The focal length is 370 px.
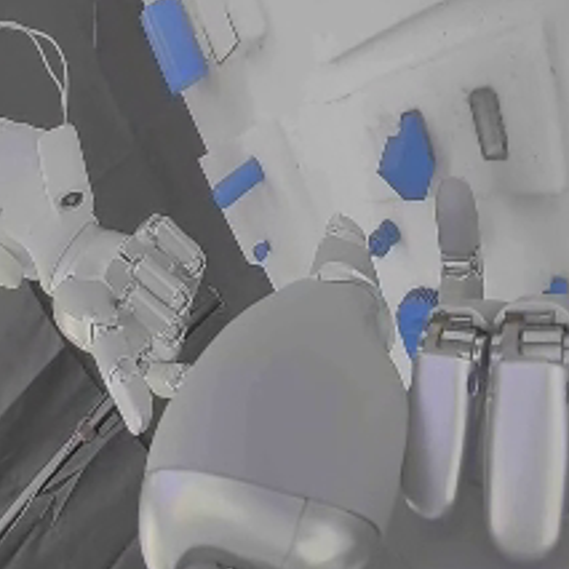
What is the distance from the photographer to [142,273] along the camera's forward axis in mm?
258

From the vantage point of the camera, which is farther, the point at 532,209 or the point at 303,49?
the point at 303,49

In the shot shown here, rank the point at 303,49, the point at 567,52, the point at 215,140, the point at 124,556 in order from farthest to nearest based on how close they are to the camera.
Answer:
the point at 124,556 > the point at 215,140 > the point at 303,49 > the point at 567,52

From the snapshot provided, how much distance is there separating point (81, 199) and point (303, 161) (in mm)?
169

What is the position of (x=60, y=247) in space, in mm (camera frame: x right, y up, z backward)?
(-171, 20, -256)

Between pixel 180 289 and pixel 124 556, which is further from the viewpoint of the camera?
pixel 124 556

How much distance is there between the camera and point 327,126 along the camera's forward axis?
0.631 feet

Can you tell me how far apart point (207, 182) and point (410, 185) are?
0.323m

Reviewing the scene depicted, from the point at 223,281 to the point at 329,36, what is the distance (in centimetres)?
45.2

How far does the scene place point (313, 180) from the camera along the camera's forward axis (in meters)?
0.241

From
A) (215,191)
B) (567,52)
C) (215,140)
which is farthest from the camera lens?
(215,140)

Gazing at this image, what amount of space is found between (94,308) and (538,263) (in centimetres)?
26.2

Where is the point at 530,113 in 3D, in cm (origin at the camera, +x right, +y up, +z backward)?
(8.3, 4.8, -10.0)

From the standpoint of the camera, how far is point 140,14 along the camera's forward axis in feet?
1.201

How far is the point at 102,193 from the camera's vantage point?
36.76 inches

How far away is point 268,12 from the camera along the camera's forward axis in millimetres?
193

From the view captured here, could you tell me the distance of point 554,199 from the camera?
0.374ft

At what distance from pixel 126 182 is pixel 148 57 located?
0.623m

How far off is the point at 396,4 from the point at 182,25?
0.199 metres

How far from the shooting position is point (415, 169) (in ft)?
0.459

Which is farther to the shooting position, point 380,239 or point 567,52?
point 380,239

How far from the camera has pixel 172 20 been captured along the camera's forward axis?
255 millimetres

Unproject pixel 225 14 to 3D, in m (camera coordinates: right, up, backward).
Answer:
(-0.041, 0.124, -0.194)
